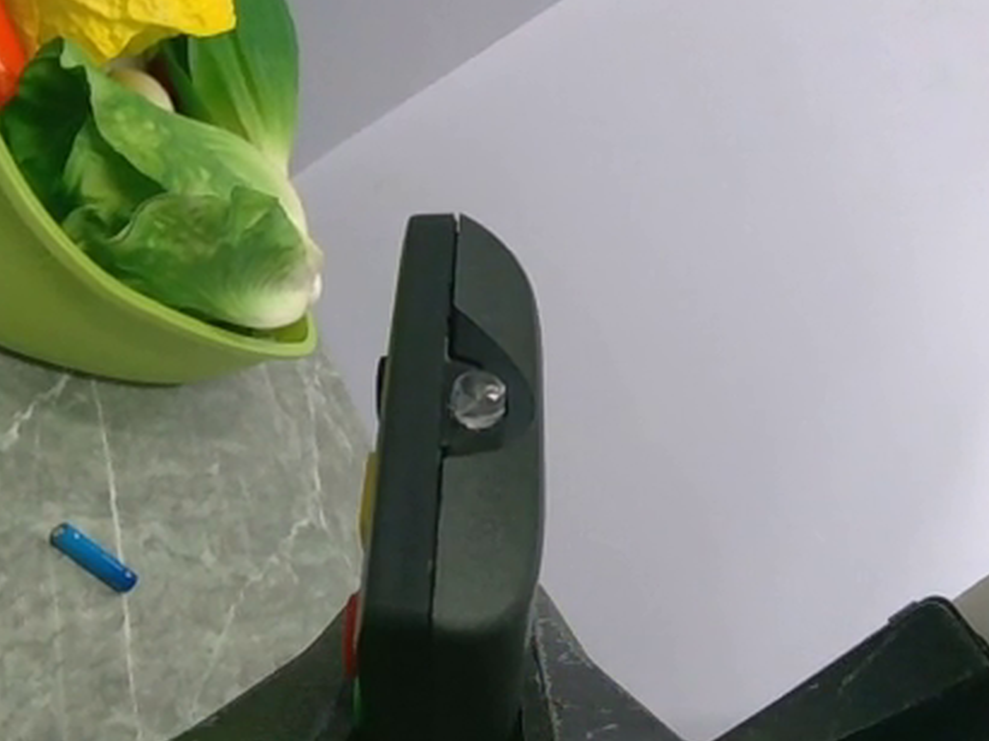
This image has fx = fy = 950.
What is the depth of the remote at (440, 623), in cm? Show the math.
True size ≈ 1.3 cm
Endpoints: (362, 618), (525, 630)
Apparent size = √((525 − 362)² + (630 − 618)²) = 163 px
Depth = focal length × true size ÷ apparent size = 950 × 1.3 ÷ 163 = 7.6 cm
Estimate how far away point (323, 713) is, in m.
0.091
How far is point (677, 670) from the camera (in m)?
0.823
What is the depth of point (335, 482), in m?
0.741
